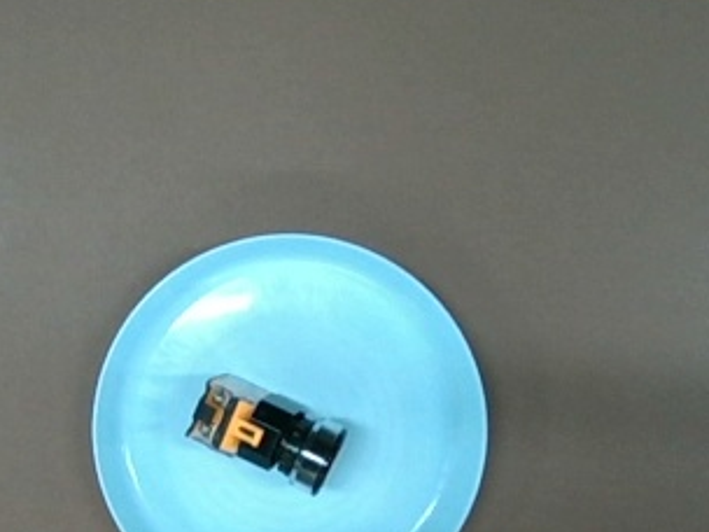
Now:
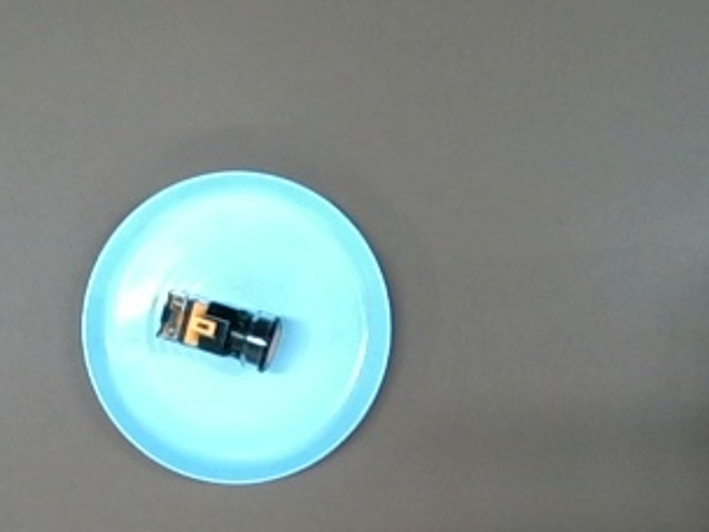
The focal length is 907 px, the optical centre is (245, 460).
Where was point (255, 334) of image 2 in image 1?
[313, 449]
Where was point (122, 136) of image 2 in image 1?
[171, 169]
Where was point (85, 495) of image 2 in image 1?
out of view
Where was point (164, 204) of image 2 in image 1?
[213, 265]
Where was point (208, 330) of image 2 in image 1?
[253, 437]
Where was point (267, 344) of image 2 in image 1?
[327, 462]
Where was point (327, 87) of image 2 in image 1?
[441, 136]
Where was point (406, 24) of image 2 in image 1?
[555, 66]
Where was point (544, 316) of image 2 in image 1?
[680, 459]
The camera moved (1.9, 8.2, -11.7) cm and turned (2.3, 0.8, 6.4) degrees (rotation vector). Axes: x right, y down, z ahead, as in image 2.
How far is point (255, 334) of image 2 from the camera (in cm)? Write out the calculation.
In image 1: (313, 449)
Lens distortion: small
With the camera's turn undone = (313, 449) rotated by (-2.3, -0.8, -6.4) degrees = (301, 479)
Disparity in y = 479 - 334 = 145 px
Pixels from centre = 479 - 460 = 19 px
Depth = (focal length · move down - pixels from centre · move ahead) / disparity = (907 · 8.2 - 19 · (-11.7)) / 145 = (7437.4 - (-222.3)) / 145 = 7659.7 / 145 = 52.8 cm
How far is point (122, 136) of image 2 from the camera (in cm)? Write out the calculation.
In image 1: (171, 169)
Lens distortion: small
With the camera's turn undone = (171, 169) rotated by (-2.3, -0.8, -6.4) degrees = (130, 219)
Disparity in y = 219 - 136 = 83 px
Pixels from centre = 219 - 460 = -241 px
Depth = (focal length · move down - pixels from centre · move ahead) / disparity = (907 · 8.2 - (-241) · (-11.7)) / 83 = (7437.4 - 2819.7) / 83 = 4617.7 / 83 = 55.6 cm
